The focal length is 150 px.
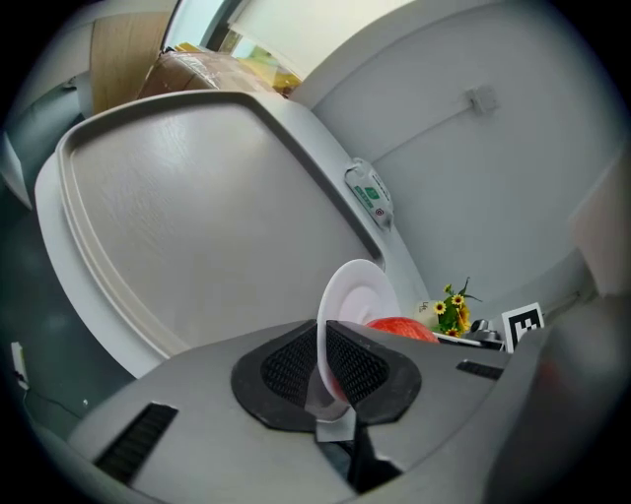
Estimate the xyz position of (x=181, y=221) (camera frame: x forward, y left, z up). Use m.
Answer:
(0.087, 0.102, 0.022)

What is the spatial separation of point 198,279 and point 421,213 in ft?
2.328

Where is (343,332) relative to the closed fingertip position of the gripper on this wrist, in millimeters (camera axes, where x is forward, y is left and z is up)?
(-15, -10, -3)

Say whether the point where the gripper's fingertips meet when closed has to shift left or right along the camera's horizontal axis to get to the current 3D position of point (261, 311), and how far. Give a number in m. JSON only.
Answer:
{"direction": "left", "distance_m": 0.053}

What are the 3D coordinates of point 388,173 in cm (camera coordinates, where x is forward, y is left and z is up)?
(48.5, -26.2, 28.6)

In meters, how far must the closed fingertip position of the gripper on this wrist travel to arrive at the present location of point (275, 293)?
0.050

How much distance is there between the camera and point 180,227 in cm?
8.6

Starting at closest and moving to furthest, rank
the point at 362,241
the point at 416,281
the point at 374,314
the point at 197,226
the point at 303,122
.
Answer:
the point at 197,226 < the point at 374,314 < the point at 362,241 < the point at 303,122 < the point at 416,281

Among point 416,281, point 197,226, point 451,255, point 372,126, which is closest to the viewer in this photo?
point 197,226

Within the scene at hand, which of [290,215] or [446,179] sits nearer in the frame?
[290,215]

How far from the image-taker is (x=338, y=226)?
0.723 feet

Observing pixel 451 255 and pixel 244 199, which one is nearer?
pixel 244 199

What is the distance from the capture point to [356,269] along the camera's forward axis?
0.150m

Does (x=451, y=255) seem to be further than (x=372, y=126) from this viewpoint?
Yes

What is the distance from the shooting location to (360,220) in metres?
0.239

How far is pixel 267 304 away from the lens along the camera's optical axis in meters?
0.116

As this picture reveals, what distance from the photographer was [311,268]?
16.2 centimetres

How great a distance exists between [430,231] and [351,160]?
511 millimetres

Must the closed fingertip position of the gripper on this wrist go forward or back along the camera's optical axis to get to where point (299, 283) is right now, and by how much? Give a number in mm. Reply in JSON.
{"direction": "forward", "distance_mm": 36}

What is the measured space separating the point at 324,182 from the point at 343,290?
16.2 cm

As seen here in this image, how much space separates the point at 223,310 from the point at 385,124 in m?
0.603

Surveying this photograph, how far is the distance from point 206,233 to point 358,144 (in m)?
0.550

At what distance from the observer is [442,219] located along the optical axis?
519mm

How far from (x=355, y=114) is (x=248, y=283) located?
22.41 inches

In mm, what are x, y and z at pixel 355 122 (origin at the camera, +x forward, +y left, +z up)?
(395, -123, 427)

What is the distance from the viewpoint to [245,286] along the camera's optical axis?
0.358 ft

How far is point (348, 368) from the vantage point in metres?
0.082
